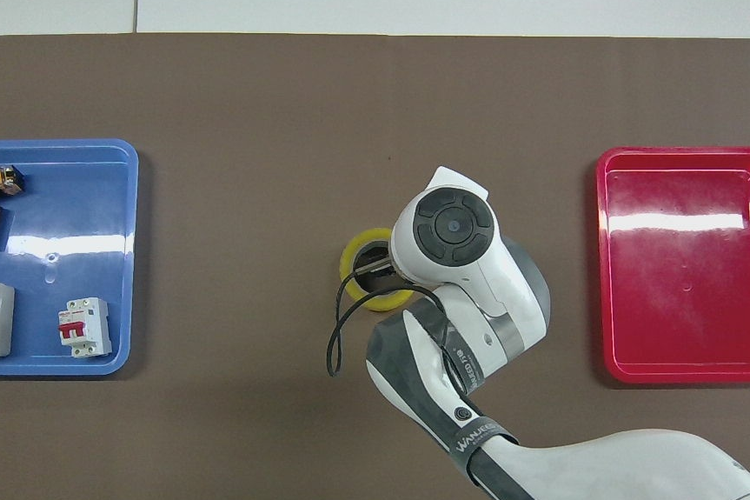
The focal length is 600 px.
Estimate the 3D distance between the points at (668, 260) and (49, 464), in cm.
91.2
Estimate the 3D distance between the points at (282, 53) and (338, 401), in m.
0.520
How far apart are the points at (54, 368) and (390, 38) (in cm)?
67.5
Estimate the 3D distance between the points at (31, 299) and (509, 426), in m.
0.703
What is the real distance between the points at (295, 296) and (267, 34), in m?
0.398
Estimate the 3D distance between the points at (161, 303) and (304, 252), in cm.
21.6
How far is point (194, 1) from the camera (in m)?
0.911
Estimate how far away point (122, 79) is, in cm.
88.6
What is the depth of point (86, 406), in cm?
83.7
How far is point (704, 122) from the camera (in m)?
0.882
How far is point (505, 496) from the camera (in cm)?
43.5
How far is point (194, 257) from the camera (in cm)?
86.5
